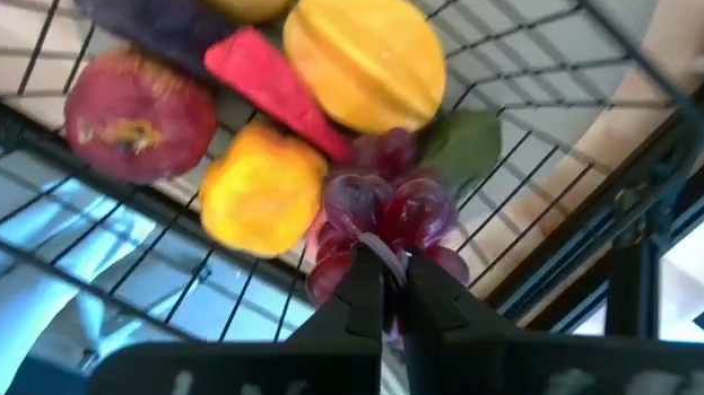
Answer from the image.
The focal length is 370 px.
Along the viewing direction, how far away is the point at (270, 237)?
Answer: Roughly 19.8 cm.
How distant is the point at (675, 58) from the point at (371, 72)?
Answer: Roughly 21.8 cm.
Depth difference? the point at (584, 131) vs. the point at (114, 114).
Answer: Roughly 9.5 cm.
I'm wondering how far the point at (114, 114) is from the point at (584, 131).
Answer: Roughly 29.6 cm.
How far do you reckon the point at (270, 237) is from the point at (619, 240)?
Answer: Roughly 24.1 cm.
